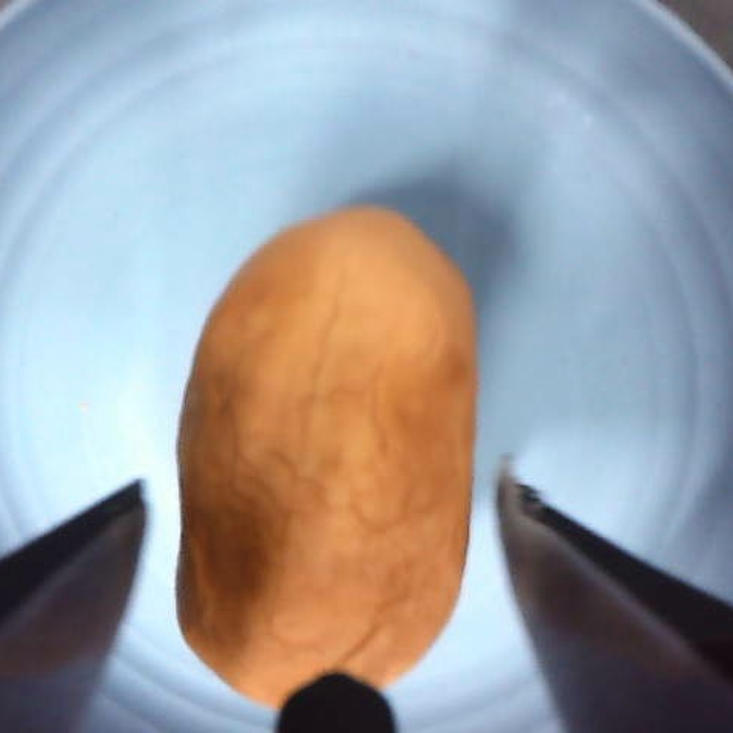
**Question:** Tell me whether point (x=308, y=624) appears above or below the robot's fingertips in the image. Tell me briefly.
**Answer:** In the image, point (x=308, y=624) is below the robot's fingertips.

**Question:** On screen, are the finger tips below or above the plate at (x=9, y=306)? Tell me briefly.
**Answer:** In the 2D image, the finger tips are below the plate at (x=9, y=306).

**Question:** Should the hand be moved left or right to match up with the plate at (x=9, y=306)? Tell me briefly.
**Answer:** The plate at (x=9, y=306) is positioned to the gripper's left.

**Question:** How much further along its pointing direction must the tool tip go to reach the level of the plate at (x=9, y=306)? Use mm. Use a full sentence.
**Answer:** Along the gripper's pointing direction, the plate at (x=9, y=306) lies ahead of the fingertips by 36 mm.

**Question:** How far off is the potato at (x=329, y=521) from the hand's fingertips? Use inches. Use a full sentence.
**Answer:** The gap between the jaw tips and the potato at (x=329, y=521) is about 1.2 in.

